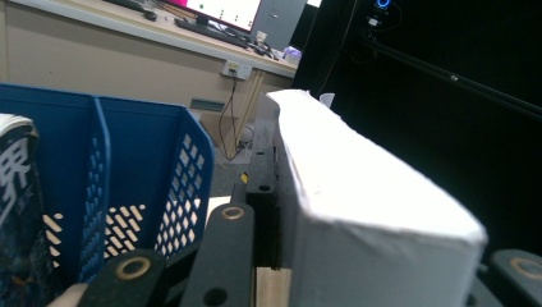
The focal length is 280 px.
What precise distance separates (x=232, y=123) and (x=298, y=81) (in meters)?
0.542

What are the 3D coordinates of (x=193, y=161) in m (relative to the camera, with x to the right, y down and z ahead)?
(-0.078, 0.008, 0.276)

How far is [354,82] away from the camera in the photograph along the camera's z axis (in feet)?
5.318

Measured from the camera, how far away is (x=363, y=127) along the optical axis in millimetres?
1576

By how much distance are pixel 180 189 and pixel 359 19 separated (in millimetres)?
1486

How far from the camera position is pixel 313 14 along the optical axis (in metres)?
2.200

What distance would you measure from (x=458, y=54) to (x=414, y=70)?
0.184 m

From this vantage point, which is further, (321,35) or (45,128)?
(321,35)

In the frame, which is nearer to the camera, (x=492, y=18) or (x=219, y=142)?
(x=492, y=18)

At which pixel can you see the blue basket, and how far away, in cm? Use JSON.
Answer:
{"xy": [147, 166], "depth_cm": 30.8}

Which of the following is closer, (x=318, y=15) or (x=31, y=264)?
(x=31, y=264)

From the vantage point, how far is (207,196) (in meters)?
0.253

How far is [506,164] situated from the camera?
1.006m

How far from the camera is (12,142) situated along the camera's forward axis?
0.191 metres

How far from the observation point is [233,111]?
1.793 m

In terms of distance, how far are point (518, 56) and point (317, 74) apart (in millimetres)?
863

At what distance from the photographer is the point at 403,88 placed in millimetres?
1369

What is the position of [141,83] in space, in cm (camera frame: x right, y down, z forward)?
(-66.3, -35.4, 140.3)
